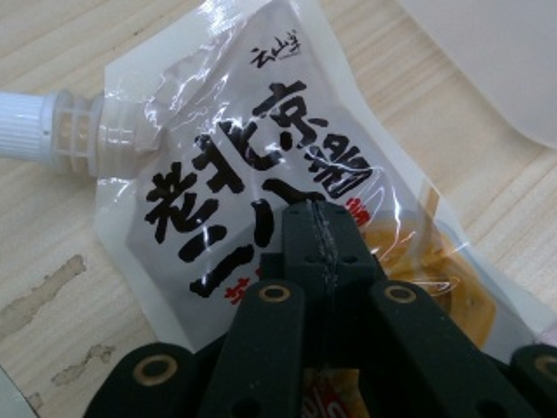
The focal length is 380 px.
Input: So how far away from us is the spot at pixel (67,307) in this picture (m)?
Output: 0.111
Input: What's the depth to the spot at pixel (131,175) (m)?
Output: 0.119
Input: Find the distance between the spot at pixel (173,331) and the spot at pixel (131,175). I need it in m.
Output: 0.050
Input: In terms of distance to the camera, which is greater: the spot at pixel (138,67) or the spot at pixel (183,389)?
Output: spot at pixel (138,67)
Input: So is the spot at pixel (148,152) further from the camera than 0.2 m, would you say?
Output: Nope
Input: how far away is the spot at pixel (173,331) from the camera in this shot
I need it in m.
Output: 0.110
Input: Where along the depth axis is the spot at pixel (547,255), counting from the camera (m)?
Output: 0.114
